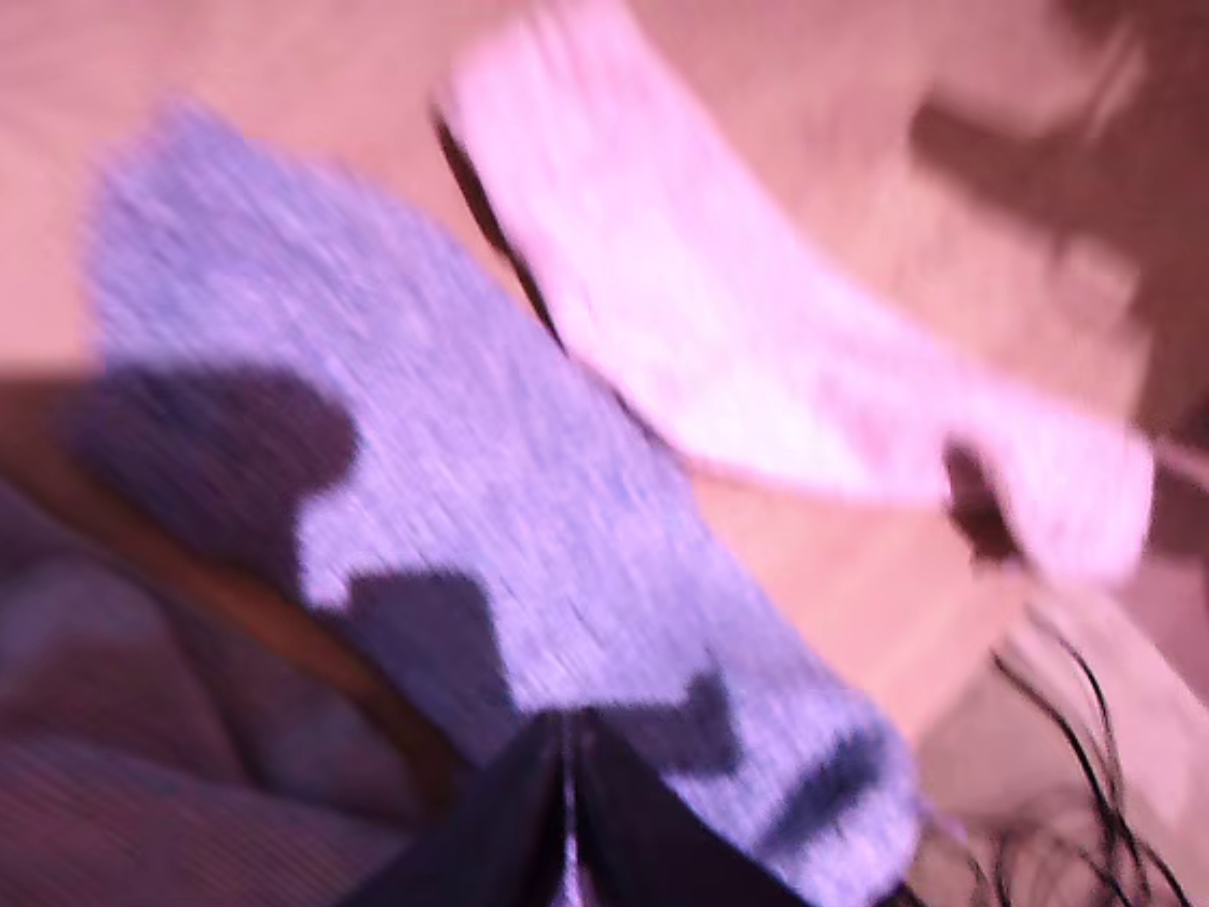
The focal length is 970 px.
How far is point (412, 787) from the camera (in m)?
0.230
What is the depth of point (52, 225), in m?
0.244
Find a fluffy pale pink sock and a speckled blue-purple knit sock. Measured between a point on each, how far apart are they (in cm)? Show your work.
Fluffy pale pink sock: pixel (684, 289), depth ≈ 28.8 cm
Speckled blue-purple knit sock: pixel (401, 453), depth ≈ 22.9 cm
Difference in the image plane ≈ 9.2 cm
Depth difference = 28.8 − 22.9 = 5.9 cm
Total distance = √(difference in the image plane² + depth difference²) = √(9.2² + 5.9²) = 10.9 cm
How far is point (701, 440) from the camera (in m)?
0.278
